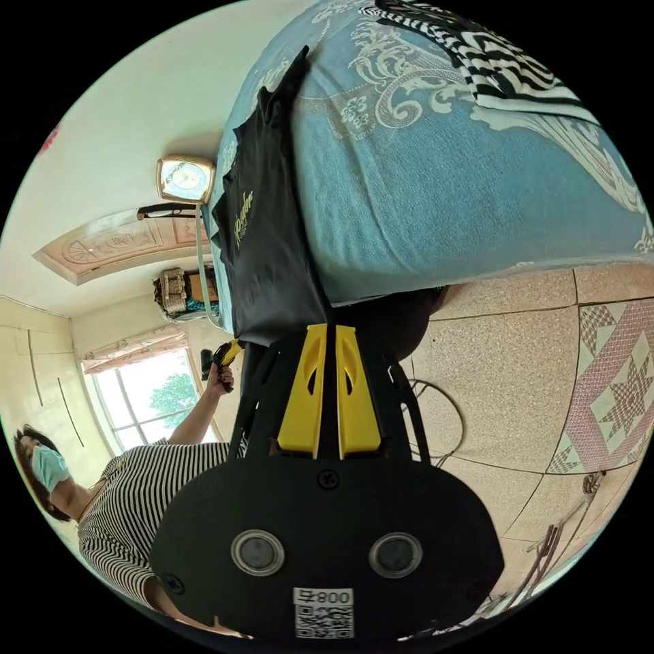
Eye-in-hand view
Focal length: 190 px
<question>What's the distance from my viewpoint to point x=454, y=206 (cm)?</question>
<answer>9.6 cm from the camera.</answer>
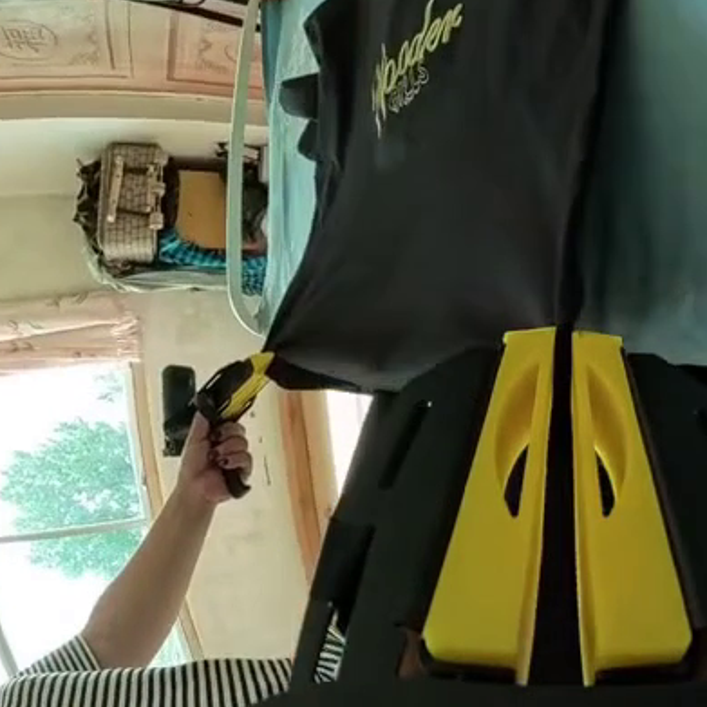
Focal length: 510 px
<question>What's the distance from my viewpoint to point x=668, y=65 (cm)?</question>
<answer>21.8 cm from the camera.</answer>
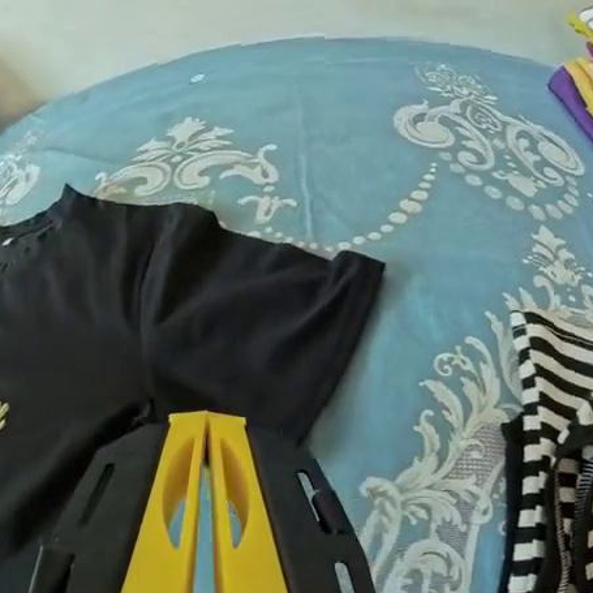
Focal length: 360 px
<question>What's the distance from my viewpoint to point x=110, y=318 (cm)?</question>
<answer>32.2 cm from the camera.</answer>
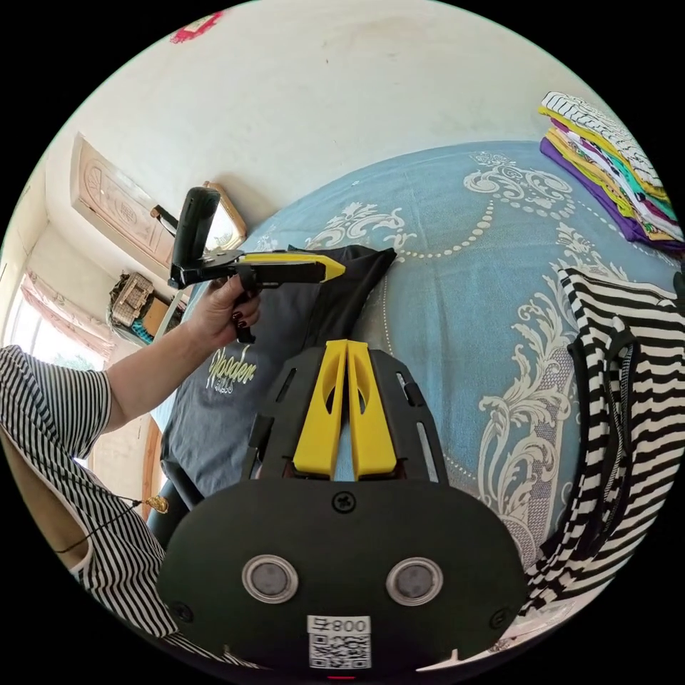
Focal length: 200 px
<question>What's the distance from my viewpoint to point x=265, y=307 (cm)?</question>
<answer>42.1 cm from the camera.</answer>
